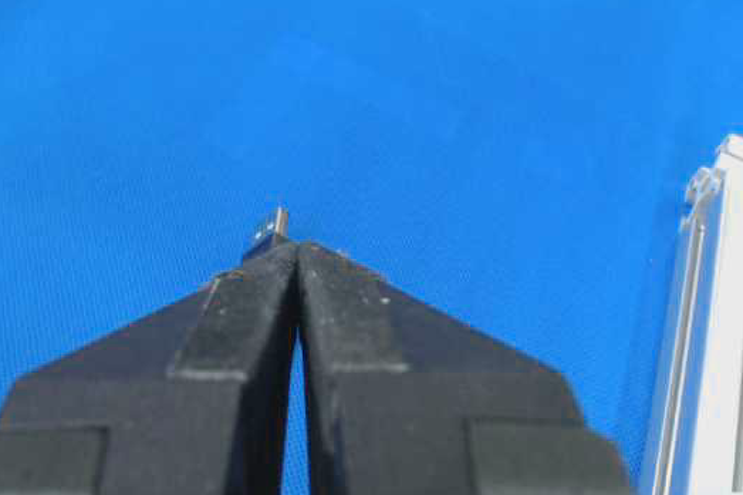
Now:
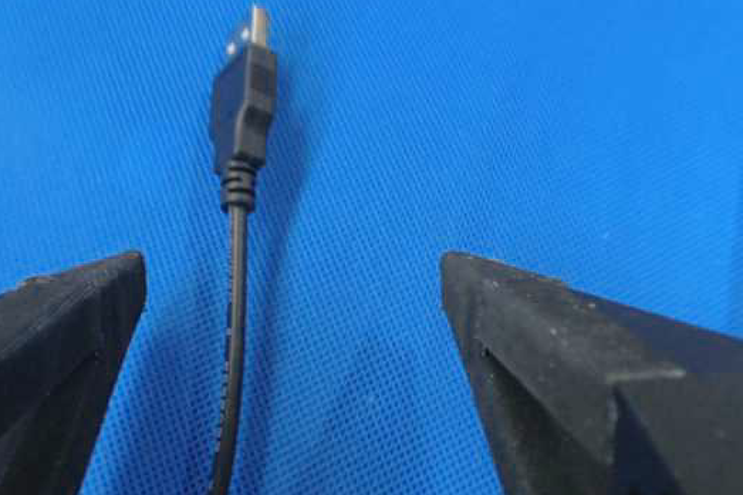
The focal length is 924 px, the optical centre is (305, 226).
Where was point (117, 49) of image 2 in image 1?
[174, 225]
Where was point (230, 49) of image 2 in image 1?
[257, 236]
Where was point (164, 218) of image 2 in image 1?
hidden
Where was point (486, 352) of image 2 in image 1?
on the gripper
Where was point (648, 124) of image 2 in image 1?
[562, 327]
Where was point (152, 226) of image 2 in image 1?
hidden
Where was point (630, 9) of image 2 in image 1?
[556, 242]
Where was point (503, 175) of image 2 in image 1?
hidden
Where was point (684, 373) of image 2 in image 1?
on the gripper
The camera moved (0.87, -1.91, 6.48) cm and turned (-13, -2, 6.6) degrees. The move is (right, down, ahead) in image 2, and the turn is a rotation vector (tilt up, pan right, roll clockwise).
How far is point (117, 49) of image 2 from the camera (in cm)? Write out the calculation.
Same point in image 1: (174, 225)
Lens distortion: small
Without the rotation = (174, 225) rotated by (13, 2, -6.6) degrees = (193, 26)
Disparity in x = 193 − 117 = 76 px
Pixels from centre = 193 − 305 = -112 px
Depth = (focal length × move right − pixels from centre × move ahead) / disparity = (924 × 0.87 − (-112) × 6.48) / 76 = (803.88 − (-725.76)) / 76 = 1529.64 / 76 = 20.1 cm
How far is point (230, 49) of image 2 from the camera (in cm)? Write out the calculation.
Same point in image 1: (257, 236)
Lens distortion: small
Without the rotation = (257, 236) rotated by (13, 2, -6.6) degrees = (278, 28)
Disparity in x = 278 − 230 = 48 px
Pixels from centre = 278 − 305 = -27 px
Depth = (focal length × move right − pixels from centre × move ahead) / disparity = (924 × 0.87 − (-27) × 6.48) / 48 = (803.88 − (-174.96)) / 48 = 978.84 / 48 = 20.4 cm
